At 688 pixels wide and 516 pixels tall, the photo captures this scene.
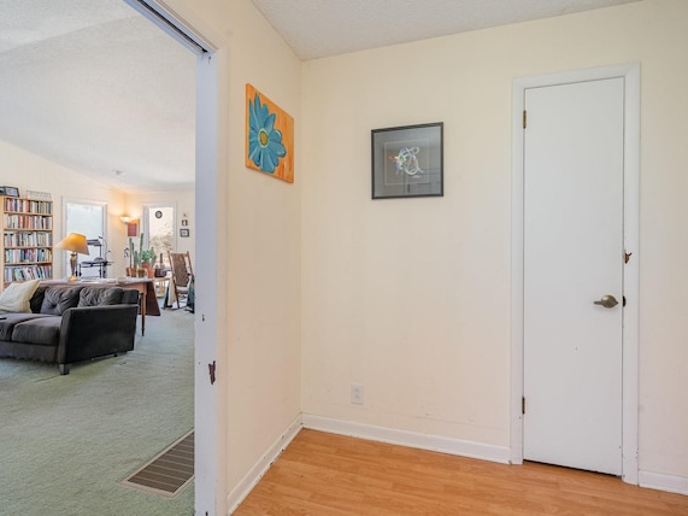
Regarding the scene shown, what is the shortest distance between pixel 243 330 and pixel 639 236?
206 cm

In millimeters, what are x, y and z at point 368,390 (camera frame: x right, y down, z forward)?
(151, 841, 2283)

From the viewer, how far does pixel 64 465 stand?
6.25 ft

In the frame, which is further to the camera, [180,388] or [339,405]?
[180,388]

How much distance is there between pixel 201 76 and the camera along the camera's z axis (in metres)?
1.55

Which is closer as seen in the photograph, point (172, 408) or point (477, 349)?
point (477, 349)

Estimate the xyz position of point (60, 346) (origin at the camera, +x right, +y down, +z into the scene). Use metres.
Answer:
(-2.60, 0.81, 3.25)

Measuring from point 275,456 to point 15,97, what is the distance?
5.10m

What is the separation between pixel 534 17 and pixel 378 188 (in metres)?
1.22

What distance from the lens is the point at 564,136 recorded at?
1.95 meters

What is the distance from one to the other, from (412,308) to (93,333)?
3176 mm

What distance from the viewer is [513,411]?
6.63ft

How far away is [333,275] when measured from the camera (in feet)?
7.73

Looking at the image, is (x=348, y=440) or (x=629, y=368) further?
(x=348, y=440)

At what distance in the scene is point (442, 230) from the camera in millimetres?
2137

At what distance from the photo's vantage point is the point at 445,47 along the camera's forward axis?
2.12 m

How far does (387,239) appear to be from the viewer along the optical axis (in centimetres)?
224

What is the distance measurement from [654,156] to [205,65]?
2.21 m

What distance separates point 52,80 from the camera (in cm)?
365

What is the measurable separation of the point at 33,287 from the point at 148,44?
3145mm

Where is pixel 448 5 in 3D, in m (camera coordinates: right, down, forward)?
(0.54, -1.30, 1.86)
